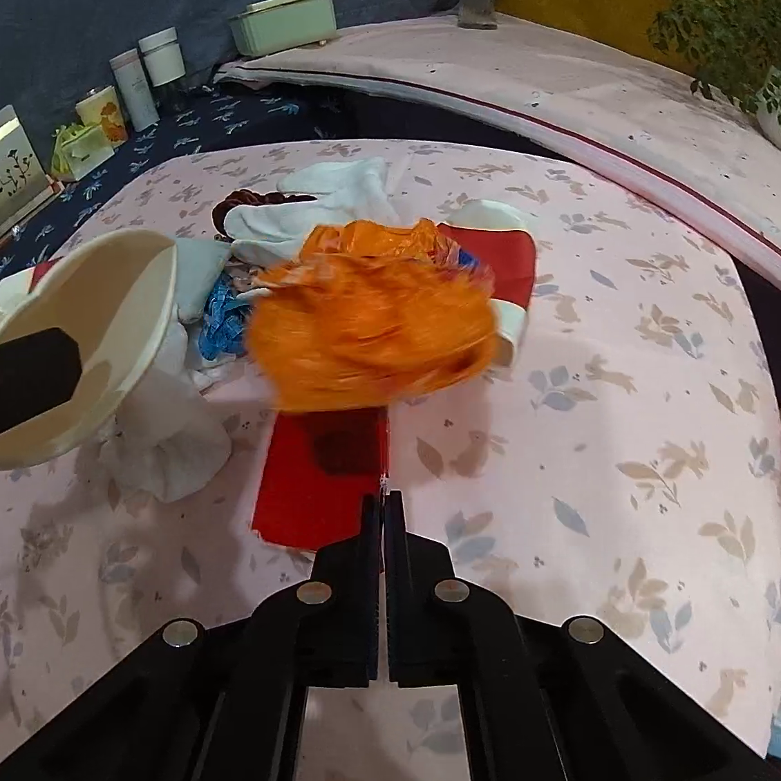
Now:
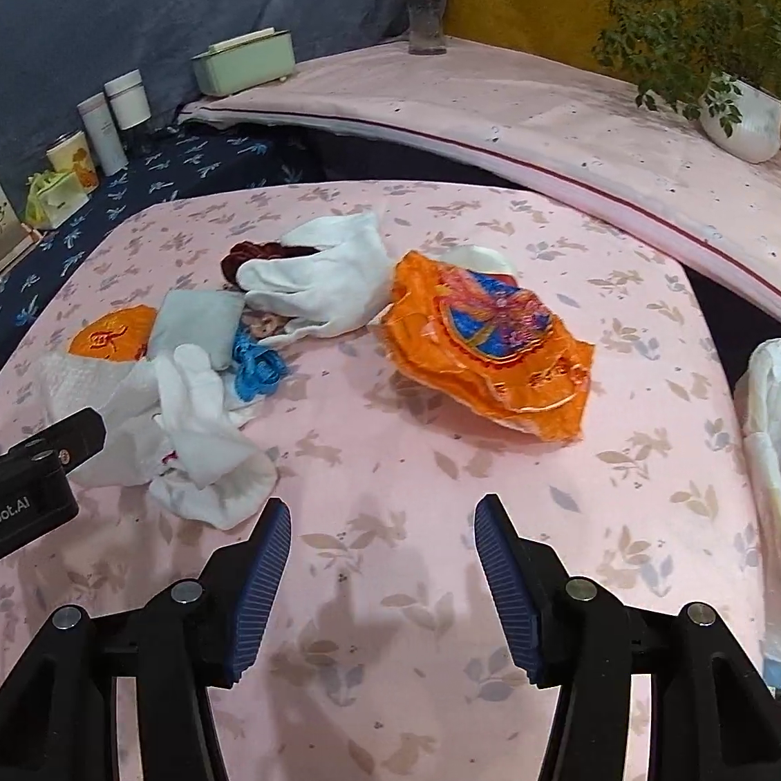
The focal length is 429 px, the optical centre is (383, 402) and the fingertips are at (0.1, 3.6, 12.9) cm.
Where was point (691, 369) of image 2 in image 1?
[738, 375]
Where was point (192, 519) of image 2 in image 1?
[138, 488]
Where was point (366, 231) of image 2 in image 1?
[368, 176]
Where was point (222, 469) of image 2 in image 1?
[164, 432]
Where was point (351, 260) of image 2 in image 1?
[348, 208]
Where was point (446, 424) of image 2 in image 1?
[436, 407]
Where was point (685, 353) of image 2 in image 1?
[733, 355]
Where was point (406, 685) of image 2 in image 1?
[338, 715]
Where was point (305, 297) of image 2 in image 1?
[291, 247]
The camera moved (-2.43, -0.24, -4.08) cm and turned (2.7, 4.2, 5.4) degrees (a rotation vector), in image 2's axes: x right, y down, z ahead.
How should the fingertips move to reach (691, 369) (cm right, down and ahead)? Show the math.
In image 1: (738, 375)
Lens distortion: too large to triangulate
Depth: about 24.0 cm
Right of the camera: about 21.3 cm
Down from the camera: about -2.3 cm
Offset = (right, down, depth) - fingertips = (21.3, -2.3, 24.0) - (0.1, 3.6, 12.9) = (21.2, -5.9, 11.1) cm
Between the fingers? no
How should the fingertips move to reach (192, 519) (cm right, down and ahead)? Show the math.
In image 1: (138, 488)
Lens distortion: too large to triangulate
Depth: about 21.5 cm
Right of the camera: about -10.6 cm
Down from the camera: about 6.5 cm
Offset = (right, down, depth) - fingertips = (-10.6, 6.5, 21.5) - (0.1, 3.6, 12.9) = (-10.7, 2.9, 8.6) cm
Between the fingers? no
